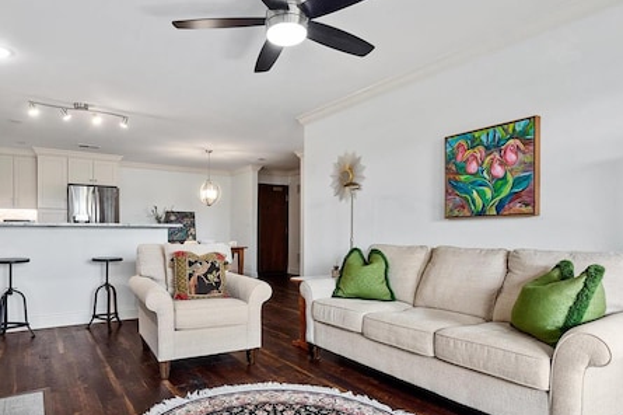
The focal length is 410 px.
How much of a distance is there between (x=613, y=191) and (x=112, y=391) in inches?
130

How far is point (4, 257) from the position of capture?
3.78 m

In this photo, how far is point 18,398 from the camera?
216 cm

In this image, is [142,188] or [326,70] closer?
[326,70]

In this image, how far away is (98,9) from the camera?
8.24 feet

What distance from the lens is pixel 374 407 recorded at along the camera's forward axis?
2.38 meters

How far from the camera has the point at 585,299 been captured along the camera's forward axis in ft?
6.94

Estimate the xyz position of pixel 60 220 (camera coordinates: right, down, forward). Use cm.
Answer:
(-437, 23, 656)

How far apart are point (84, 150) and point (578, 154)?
22.3ft

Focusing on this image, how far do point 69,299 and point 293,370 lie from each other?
278 centimetres

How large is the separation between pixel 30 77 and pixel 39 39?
2.90 feet

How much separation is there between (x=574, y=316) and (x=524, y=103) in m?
1.62

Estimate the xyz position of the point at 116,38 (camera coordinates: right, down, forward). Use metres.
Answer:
(-1.43, -1.22, 2.89)

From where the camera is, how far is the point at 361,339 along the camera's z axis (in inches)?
113

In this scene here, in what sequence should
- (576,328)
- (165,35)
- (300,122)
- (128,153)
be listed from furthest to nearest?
(128,153) > (300,122) > (165,35) > (576,328)

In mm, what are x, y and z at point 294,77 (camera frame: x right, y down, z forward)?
(-181, -1173, 3840)

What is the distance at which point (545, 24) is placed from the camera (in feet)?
9.87

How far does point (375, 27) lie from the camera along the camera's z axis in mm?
3002

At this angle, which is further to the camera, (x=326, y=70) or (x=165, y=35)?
(x=326, y=70)

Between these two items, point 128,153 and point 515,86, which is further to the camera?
point 128,153

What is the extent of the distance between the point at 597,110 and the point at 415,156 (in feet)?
4.31

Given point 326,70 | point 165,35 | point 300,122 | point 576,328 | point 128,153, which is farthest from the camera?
point 128,153

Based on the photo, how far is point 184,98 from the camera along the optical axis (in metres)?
4.26
